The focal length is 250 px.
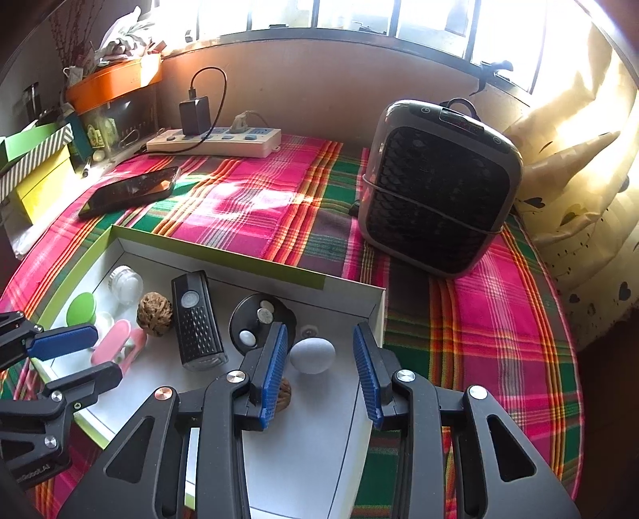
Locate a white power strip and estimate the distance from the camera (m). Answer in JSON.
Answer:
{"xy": [215, 141], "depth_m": 0.322}

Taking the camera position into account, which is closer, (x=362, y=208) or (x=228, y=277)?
(x=228, y=277)

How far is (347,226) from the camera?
0.780ft

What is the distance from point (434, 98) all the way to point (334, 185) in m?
0.261

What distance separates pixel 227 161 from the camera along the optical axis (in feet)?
1.042

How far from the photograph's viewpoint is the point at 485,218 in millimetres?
143

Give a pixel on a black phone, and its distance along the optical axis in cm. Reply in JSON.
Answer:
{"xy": [129, 192], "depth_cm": 24.5}

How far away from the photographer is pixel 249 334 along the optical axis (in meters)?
0.133

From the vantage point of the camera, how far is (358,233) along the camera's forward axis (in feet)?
0.760

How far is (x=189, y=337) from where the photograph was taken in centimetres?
12.6

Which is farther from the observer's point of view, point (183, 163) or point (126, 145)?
point (126, 145)

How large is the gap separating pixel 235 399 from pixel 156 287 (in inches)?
5.75

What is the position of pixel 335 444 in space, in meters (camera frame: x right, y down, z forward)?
(0.010, 0.100, 0.113)

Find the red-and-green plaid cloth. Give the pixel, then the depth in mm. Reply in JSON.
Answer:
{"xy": [259, 207], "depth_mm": 246}

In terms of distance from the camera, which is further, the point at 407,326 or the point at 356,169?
the point at 356,169

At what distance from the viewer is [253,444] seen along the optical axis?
0.109 m

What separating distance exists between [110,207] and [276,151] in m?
0.263

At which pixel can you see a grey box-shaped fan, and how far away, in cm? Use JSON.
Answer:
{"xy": [439, 187], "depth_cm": 15.0}

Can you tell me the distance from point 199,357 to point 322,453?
88 mm

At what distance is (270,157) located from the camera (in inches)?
13.29

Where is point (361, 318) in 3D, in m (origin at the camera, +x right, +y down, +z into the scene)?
(0.031, 0.036, 0.169)

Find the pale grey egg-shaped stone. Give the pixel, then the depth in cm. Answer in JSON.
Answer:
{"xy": [312, 355], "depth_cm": 12.9}
